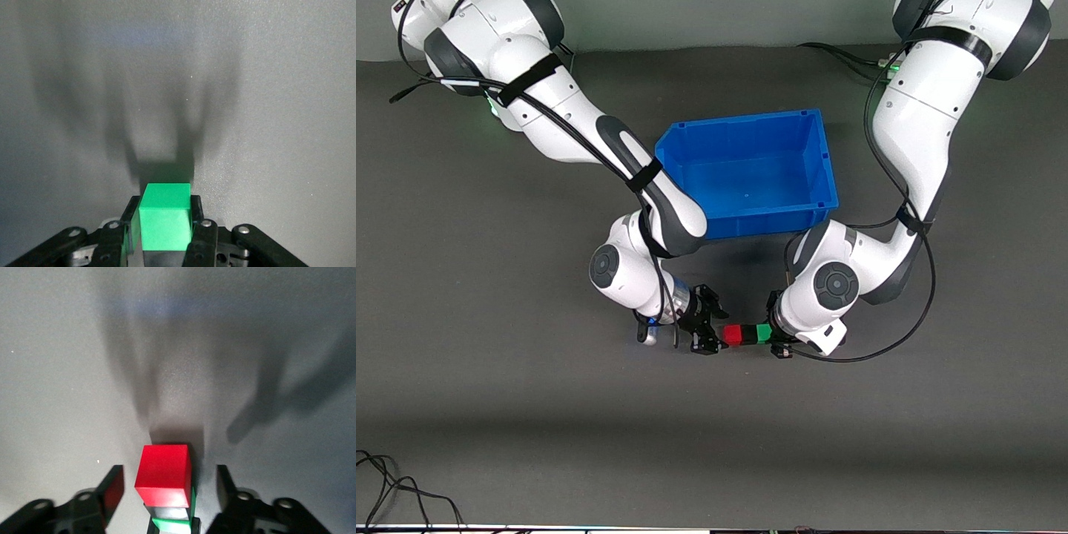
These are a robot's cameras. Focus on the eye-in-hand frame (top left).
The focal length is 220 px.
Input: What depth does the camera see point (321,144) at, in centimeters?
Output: about 15.9 cm
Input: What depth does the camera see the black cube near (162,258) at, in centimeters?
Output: about 19.7 cm
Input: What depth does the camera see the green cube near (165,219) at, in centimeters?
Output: about 14.3 cm
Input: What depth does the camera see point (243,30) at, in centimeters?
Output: about 13.4 cm
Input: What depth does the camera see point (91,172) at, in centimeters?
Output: about 17.3 cm
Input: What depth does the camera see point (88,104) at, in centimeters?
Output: about 15.3 cm
